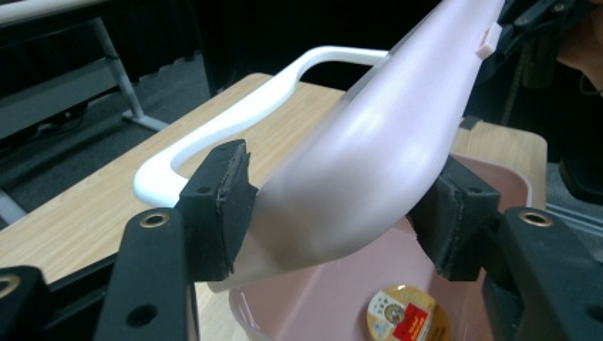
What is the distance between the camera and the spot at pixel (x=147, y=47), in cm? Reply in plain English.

Depth: 217.9 centimeters.

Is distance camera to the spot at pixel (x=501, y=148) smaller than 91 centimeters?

Yes.

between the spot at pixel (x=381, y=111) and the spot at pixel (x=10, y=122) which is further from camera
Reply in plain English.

The more distant is the spot at pixel (x=10, y=122).

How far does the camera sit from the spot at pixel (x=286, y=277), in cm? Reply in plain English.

Depth: 28.9 centimeters.

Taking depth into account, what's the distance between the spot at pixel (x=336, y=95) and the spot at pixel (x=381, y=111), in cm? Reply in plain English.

Roughly 57.1 centimeters in a straight line.

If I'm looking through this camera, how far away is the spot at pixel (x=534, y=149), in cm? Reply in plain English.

I'd say 47.4 centimeters.

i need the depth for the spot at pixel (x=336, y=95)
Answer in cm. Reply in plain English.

That's 63.6 centimeters.

